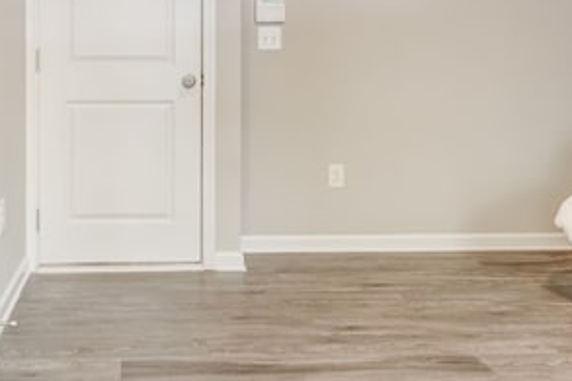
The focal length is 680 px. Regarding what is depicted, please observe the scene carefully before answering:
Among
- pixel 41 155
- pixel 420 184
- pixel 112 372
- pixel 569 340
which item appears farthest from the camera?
pixel 420 184

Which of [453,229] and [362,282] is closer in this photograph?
[362,282]

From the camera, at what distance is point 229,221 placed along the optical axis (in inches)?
134

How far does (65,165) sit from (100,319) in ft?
3.02

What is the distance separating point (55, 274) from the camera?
3.26 metres

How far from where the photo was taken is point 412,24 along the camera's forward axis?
12.1 ft

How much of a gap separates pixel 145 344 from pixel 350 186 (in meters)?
1.63

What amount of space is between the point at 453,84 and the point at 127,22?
5.84ft

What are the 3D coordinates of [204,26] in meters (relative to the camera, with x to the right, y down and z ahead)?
(-0.40, -0.81, 3.26)

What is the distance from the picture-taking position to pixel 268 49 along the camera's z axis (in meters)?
3.56

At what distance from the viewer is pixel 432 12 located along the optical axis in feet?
12.2

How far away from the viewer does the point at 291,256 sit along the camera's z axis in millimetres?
3669

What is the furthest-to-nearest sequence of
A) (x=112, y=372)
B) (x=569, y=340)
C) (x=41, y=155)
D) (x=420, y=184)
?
(x=420, y=184) → (x=41, y=155) → (x=569, y=340) → (x=112, y=372)

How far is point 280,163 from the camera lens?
3.67 meters

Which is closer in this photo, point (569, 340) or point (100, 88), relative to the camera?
point (569, 340)

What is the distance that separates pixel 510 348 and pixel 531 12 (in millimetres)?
2003

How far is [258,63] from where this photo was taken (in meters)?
3.56

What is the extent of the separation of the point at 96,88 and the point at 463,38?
1977 millimetres

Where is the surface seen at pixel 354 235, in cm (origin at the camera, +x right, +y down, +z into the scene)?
(35, 23, 379)

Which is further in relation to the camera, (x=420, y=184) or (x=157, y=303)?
(x=420, y=184)

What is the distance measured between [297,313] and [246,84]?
128 cm

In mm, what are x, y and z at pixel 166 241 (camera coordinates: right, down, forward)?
(-599, 248, 3405)

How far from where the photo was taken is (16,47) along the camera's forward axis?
2862 mm
